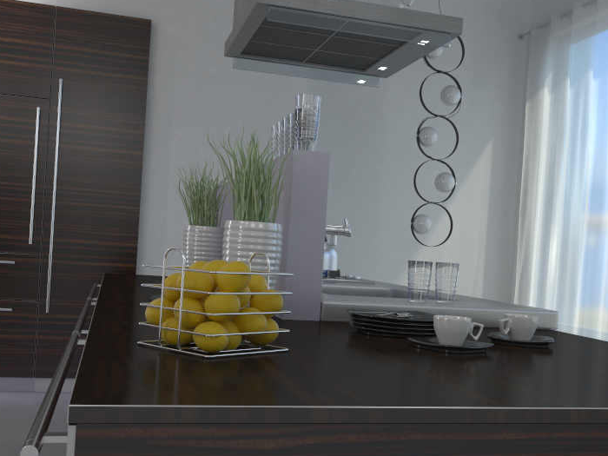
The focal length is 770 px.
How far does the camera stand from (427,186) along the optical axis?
21.9ft

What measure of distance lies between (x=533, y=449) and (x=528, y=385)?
0.19 meters

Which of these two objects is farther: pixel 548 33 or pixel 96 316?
pixel 548 33

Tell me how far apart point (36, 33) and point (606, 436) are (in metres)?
4.82

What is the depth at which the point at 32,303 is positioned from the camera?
5.04m

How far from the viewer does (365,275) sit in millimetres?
6540

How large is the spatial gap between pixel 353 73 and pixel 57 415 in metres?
2.56

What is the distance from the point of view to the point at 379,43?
369 cm

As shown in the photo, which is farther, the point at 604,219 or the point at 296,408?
the point at 604,219

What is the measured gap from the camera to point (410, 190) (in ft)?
21.8

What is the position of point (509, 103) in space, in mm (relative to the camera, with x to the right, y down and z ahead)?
(1840, -1111, 6879)

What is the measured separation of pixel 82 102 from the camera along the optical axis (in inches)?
202

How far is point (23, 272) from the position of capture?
5.03 metres

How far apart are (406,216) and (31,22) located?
3.28 meters

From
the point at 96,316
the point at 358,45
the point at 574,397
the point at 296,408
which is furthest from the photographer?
the point at 358,45

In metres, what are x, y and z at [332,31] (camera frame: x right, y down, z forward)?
(0.13, -0.89, 3.56)

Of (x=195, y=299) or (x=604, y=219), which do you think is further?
(x=604, y=219)

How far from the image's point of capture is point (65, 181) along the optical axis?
5096mm

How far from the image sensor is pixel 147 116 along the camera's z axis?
208 inches

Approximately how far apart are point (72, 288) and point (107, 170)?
81cm

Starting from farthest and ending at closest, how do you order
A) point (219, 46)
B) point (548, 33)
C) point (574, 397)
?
point (548, 33) > point (219, 46) > point (574, 397)

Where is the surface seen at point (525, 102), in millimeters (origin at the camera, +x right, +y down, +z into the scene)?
(1951, -1103, 6772)

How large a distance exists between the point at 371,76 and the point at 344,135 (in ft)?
7.27
